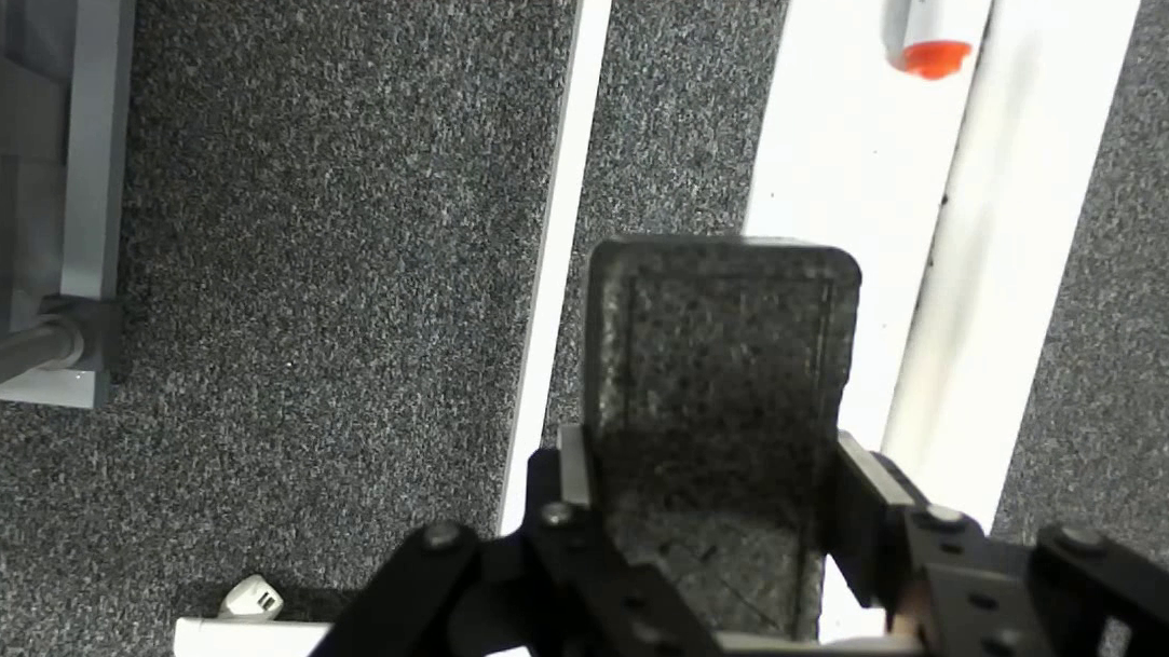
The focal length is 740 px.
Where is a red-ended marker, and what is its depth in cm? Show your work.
Pixel: (943, 27)
Edges: (905, 28), (977, 39)
Apparent size = √((977 − 905)² + (39 − 28)²) = 73 px
True size ≈ 2.0 cm
Distance from the camera = focal length × true size / apparent size = 740 × 2.0 / 73 = 20.3 cm
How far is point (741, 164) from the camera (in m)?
1.017
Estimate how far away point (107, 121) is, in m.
0.772
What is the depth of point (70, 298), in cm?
79.4
